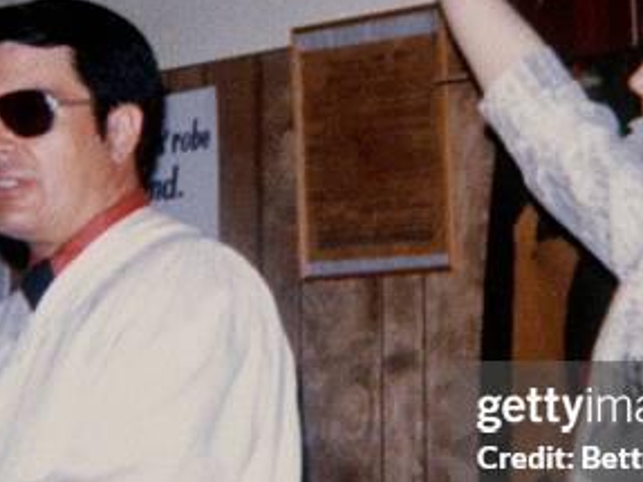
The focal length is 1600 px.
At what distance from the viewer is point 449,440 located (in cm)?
319

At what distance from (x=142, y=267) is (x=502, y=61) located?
26.0 inches

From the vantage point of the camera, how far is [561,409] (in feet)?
9.86

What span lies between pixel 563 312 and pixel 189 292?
2.63 feet

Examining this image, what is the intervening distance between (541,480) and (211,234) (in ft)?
3.56

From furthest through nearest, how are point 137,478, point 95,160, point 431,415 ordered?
point 431,415 → point 95,160 → point 137,478

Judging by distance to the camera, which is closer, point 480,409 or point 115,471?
point 115,471

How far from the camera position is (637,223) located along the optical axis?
7.39ft

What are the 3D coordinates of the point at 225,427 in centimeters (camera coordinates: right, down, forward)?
(-14, 28, 238)

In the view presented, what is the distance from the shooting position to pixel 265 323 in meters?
2.50

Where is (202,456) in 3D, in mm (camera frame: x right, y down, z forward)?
(-173, 313, 2321)

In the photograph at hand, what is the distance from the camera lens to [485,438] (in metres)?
3.14

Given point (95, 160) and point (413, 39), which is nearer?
point (95, 160)

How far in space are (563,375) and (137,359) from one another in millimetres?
906

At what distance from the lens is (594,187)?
2.31 metres

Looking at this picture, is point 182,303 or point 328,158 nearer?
point 182,303

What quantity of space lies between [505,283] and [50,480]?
1.07m

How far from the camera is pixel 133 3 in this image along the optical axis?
154 inches

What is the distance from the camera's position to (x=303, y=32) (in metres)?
3.53

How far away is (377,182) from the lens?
3.37 m

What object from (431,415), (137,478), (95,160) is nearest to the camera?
(137,478)

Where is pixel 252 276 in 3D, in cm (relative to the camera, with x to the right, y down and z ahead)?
(-11, 6, 255)

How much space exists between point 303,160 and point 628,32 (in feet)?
2.66
